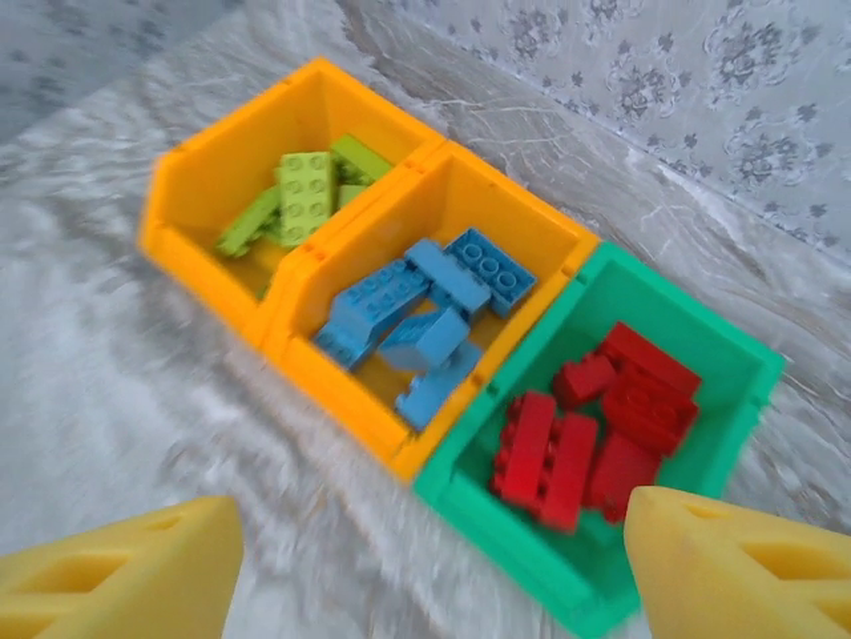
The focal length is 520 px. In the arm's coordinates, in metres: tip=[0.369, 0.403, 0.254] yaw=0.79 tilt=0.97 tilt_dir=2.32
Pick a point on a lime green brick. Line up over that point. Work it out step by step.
Lime green brick: at (246, 229)
Where the gripper would land: (408, 587)
Gap right in the picture ≈ -0.114 m
Gap up in the picture ≈ 0.219 m
Picture right, in the arm's axes = (cos(yaw), sin(yaw)) = (cos(0.79), sin(0.79)) = (0.704, 0.710)
Picture up, in the arm's axes = (-sin(yaw), cos(yaw)) = (-0.710, 0.704)
Move = gap right · picture right + gap up · picture up = -0.114 · (0.704, 0.710) + 0.219 · (-0.710, 0.704) = (-0.236, 0.073) m
Target = tip + move = (0.369, 0.403) + (-0.236, 0.073) = (0.133, 0.476) m
Length of the move = √((-0.236)² + 0.073²) = 0.247 m
Already lined up (within 0.02 m)? 0.247 ≥ 0.02, so no
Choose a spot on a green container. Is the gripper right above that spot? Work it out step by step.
Green container: at (633, 289)
Where the gripper would land: (408, 587)
Gap right in the picture ≈ 0.132 m
Gap up in the picture ≈ 0.155 m
Picture right, in the arm's axes = (cos(yaw), sin(yaw)) = (cos(0.79), sin(0.79)) = (0.704, 0.710)
Picture up, in the arm's axes = (-sin(yaw), cos(yaw)) = (-0.710, 0.704)
Move = gap right · picture right + gap up · picture up = 0.132 · (0.704, 0.710) + 0.155 · (-0.710, 0.704) = (-0.017, 0.203) m
Target = tip + move = (0.369, 0.403) + (-0.017, 0.203) = (0.352, 0.606) m
Length of the move = √((-0.017)² + 0.203²) = 0.204 m
Lined up (within 0.02 m)? 0.204 ≥ 0.02, so no
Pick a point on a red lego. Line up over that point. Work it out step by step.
Red lego: at (625, 346)
Where the gripper would land: (408, 587)
Gap right in the picture ≈ 0.135 m
Gap up in the picture ≈ 0.132 m
Picture right, in the arm's axes = (cos(yaw), sin(yaw)) = (cos(0.79), sin(0.79)) = (0.704, 0.710)
Picture up, in the arm's axes = (-sin(yaw), cos(yaw)) = (-0.710, 0.704)
Move = gap right · picture right + gap up · picture up = 0.135 · (0.704, 0.710) + 0.132 · (-0.710, 0.704) = (0.001, 0.189) m
Target = tip + move = (0.369, 0.403) + (0.001, 0.189) = (0.370, 0.592) m
Length of the move = √(0.001² + 0.189²) = 0.189 m
Already lined up (within 0.02 m)? 0.189 ≥ 0.02, so no
